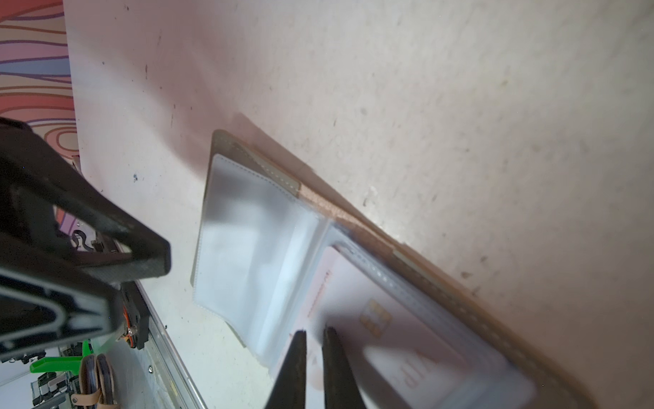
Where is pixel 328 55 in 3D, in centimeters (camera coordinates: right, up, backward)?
(0.0, 4.9, -8.4)

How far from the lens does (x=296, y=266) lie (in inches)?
4.13

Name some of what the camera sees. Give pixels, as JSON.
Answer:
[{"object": "card holder", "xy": [223, 147]}]

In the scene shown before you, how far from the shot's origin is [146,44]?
0.588 feet

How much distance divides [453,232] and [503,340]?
0.031 metres

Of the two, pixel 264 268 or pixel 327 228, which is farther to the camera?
pixel 264 268

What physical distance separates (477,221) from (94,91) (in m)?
0.432

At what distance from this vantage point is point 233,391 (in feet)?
0.575

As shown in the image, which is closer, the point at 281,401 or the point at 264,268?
the point at 281,401

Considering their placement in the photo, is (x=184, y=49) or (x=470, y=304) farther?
(x=184, y=49)

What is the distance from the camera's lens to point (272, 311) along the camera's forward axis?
0.119 metres

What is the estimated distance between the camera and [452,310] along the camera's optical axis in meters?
0.075

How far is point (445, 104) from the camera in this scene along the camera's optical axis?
6.7 cm

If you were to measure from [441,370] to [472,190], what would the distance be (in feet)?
0.166

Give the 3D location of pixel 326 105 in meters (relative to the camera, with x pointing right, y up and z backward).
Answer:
(0.000, 0.034, -0.088)

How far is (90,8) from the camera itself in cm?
25.6

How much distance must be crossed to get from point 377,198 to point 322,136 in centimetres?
3.1

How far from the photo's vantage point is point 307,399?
0.110m
